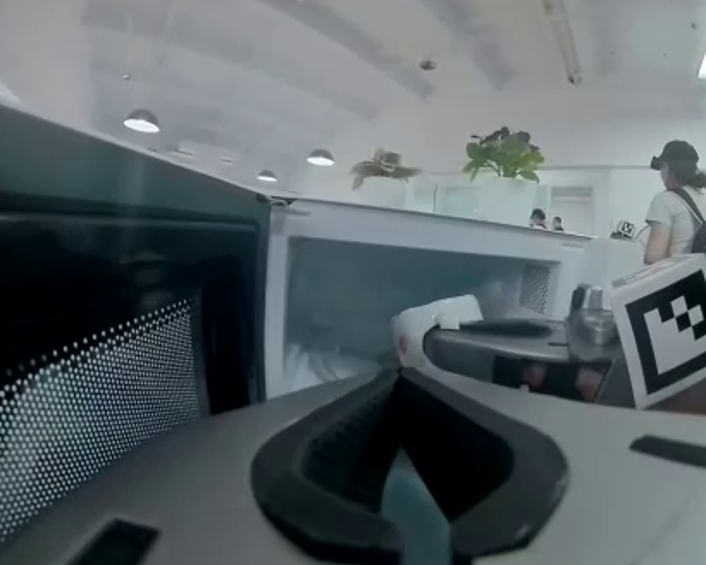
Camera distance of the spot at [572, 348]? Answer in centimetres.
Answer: 12.0
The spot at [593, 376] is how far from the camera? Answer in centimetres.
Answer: 11.0
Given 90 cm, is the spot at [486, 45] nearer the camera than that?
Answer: No
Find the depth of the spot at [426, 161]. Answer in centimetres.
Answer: 397.0
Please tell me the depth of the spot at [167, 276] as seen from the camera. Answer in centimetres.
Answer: 10.4
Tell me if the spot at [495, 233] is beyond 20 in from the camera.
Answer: No
